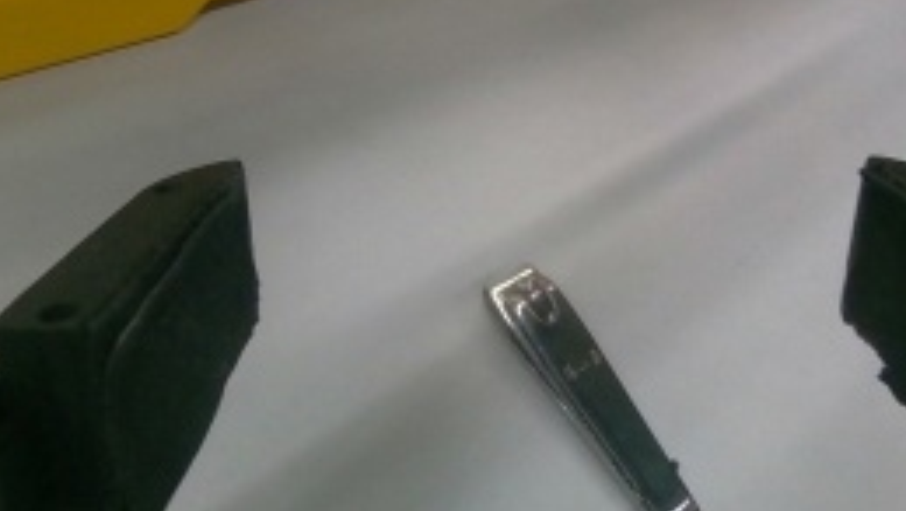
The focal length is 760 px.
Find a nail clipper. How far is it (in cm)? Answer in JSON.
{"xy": [589, 404], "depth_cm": 14.6}
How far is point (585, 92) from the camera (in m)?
0.212
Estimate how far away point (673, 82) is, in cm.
22.1
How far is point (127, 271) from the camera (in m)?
0.072
